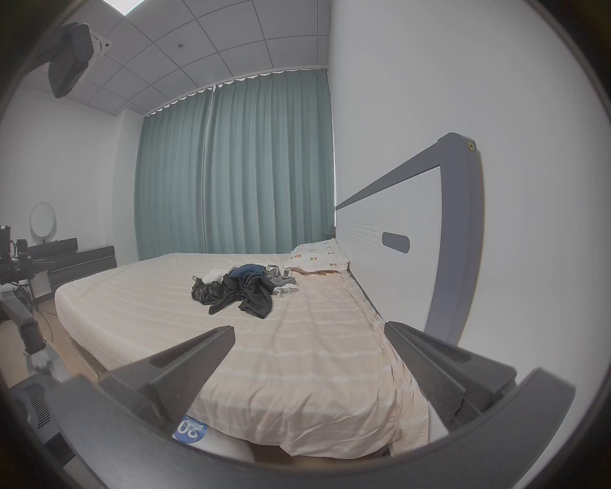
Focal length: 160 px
- Now determine: the point at column 348, row 307 or the point at column 245, row 357, which is farther from the camera?
- The point at column 348, row 307
- Now determine: the point at column 214, row 300 or the point at column 172, row 131, which is farther from the camera?
- The point at column 172, row 131
- Now determine: the point at column 240, row 342 or the point at column 217, row 151, which is farther from the camera?
- The point at column 217, row 151
- Depth of the point at column 434, row 190 from the viewer?
- About 22.8 cm
